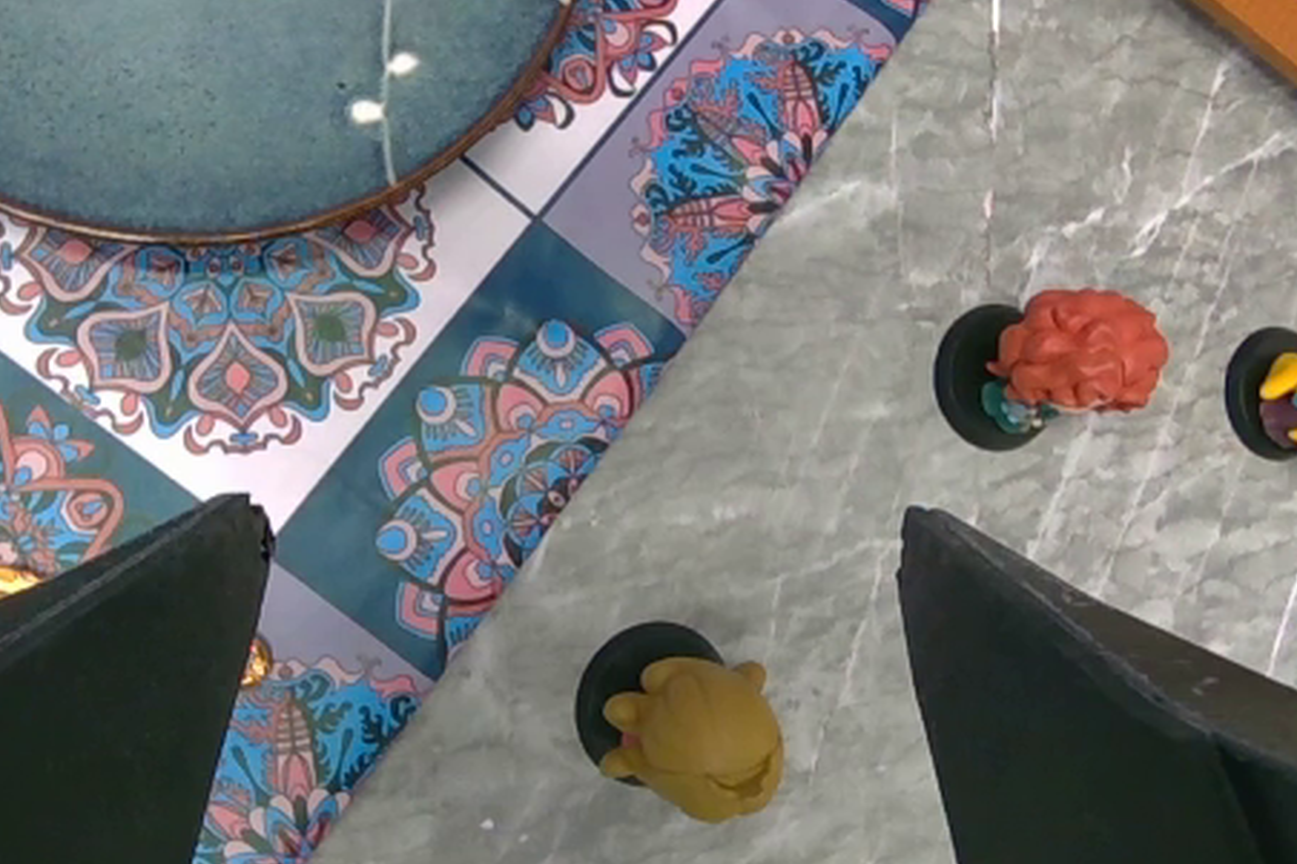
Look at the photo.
What's the range from the camera to the tan toy at (675, 719)? Use a full sentence.
Answer: The camera is separated from the tan toy at (675, 719) by 11.0 in.
i need the depth for the red-haired toy at (1083, 351)
Use a full sentence.
Answer: In camera coordinates, the red-haired toy at (1083, 351) has a depth of 12.2 in.
Tell me how long the red-haired toy at (1083, 351) is, end to end. Use a full sentence.
Answer: From one end to the other, the red-haired toy at (1083, 351) is roughly 2.7 in.
What's the tan toy at (675, 719)'s width? Use a full sentence.
Answer: A gripper closing on the tan toy at (675, 719) needs an opening of about 1.5 in.
What does the red-haired toy at (1083, 351) measure across? Use a full sentence.
Answer: From the image, the width of the red-haired toy at (1083, 351) is estimated at 1.3 in.
